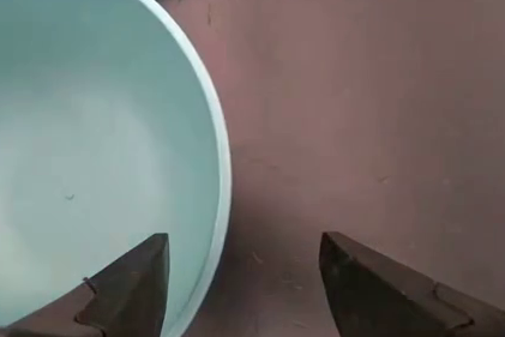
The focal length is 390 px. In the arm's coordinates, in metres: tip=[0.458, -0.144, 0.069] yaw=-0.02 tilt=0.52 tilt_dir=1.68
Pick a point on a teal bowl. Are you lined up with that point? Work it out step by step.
Teal bowl: pixel (25, 145)
Going straight down, the gripper lands at: (240, 245)
Gap right in the image ~ -0.095 m
Gap up in the image ~ 0.043 m
Image right, in the arm's axes = (cos(yaw), sin(yaw)) = (cos(-0.02), sin(-0.02)) = (1.000, -0.020)
Image up, in the arm's axes = (-sin(yaw), cos(yaw)) = (0.020, 1.000)
Move = gap right * image right + gap up * image up = -0.095 * (1.000, -0.020) + 0.043 * (0.020, 1.000) = (-0.094, 0.045) m
Target = tip + move = (0.458, -0.144) + (-0.094, 0.045) = (0.364, -0.099) m
Distance to move = sqrt((-0.094)**2 + 0.045**2) = 0.104 m
Lined up (within 0.02 m)? 0.104 >= 0.02, so no
